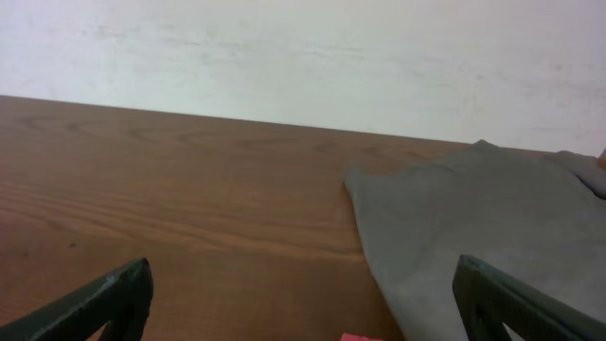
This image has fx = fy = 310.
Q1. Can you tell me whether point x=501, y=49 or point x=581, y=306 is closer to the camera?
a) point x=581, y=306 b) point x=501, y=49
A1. a

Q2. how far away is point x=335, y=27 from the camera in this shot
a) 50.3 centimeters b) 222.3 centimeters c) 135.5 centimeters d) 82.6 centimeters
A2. a

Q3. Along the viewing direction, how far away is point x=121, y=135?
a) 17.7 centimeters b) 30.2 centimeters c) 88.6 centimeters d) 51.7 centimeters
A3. d

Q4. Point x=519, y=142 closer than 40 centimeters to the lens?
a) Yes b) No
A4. b

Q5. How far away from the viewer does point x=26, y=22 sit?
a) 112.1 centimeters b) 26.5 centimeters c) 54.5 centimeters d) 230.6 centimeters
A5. c

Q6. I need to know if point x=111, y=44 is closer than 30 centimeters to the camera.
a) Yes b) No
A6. b

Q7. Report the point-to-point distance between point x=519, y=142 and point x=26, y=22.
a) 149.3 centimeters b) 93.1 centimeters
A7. b

